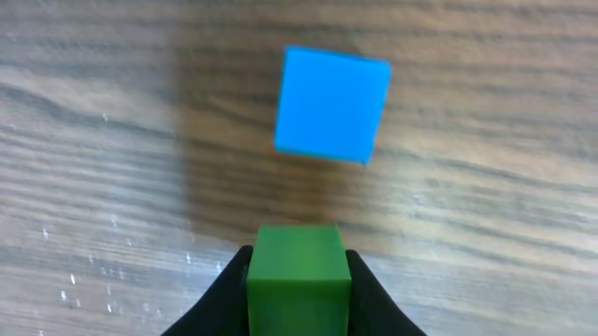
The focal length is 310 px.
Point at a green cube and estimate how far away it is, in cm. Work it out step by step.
Position in the image: (300, 275)
Edges: (247, 280), (350, 280)
Apparent size = 350 − 247 = 103 px
True size ≈ 2.5 cm
Distance = focal length × true size ÷ apparent size = 310 × 2.5 ÷ 103 = 7.5 cm
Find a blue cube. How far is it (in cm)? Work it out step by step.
Position in the image: (334, 83)
Edges: (324, 157), (339, 53)
Apparent size = √((339 − 324)² + (157 − 53)²) = 105 px
True size ≈ 2.7 cm
Distance = focal length × true size ÷ apparent size = 310 × 2.7 ÷ 105 = 8.0 cm
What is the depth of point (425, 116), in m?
0.105
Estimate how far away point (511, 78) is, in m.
0.100
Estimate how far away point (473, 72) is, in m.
0.100
